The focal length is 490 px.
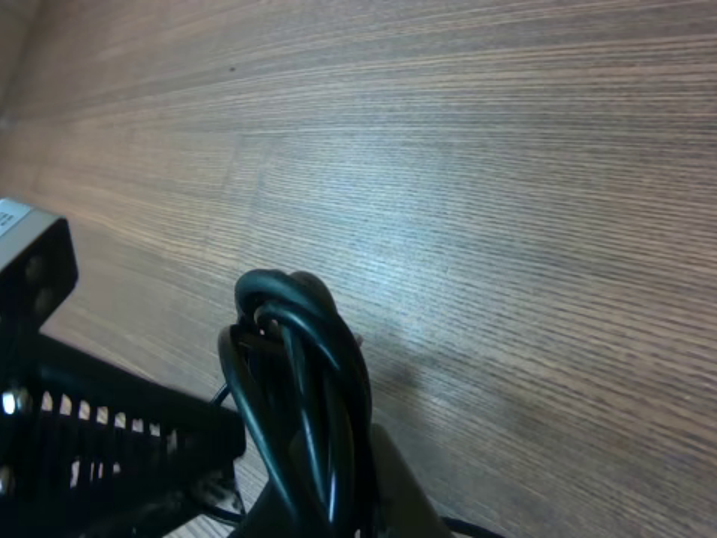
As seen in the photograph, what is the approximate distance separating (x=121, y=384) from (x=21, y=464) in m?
0.03

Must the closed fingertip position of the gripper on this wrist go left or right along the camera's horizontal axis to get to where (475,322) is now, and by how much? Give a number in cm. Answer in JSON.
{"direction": "right", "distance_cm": 5.3}

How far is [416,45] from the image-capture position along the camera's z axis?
0.885 feet

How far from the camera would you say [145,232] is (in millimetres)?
389

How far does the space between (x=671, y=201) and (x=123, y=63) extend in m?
0.52

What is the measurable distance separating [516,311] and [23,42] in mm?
862

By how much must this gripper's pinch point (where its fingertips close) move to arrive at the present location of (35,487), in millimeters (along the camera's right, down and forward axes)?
(-75, 18, 19)

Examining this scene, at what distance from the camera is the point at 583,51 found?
0.21 metres

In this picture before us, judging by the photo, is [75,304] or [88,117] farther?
[88,117]

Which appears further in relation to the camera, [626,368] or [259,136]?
[259,136]

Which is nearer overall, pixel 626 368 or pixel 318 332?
pixel 318 332

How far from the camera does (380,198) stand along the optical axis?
0.26 meters

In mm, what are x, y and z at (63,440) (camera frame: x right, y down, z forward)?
(-79, 46, 127)

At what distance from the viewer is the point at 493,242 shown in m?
0.22

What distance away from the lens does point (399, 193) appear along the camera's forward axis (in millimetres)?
252

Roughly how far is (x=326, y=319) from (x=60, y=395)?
0.09m

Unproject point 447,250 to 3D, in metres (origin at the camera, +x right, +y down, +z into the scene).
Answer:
(0.042, -0.009, 0.228)

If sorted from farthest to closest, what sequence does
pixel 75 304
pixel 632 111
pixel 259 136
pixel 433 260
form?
pixel 75 304 → pixel 259 136 → pixel 433 260 → pixel 632 111

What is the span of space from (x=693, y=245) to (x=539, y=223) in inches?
2.16

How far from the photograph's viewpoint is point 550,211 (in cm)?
20.5

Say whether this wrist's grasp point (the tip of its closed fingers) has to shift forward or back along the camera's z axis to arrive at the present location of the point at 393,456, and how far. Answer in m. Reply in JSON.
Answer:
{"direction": "back", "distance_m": 0.018}

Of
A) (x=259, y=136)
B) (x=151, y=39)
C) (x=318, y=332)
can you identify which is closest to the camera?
(x=318, y=332)

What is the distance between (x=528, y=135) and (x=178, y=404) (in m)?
0.18

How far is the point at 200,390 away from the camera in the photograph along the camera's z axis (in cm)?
30.5

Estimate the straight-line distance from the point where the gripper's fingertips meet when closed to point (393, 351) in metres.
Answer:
0.14

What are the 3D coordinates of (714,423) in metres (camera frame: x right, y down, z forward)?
(0.115, 0.050, 0.158)

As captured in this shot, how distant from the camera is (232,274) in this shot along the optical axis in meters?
0.31
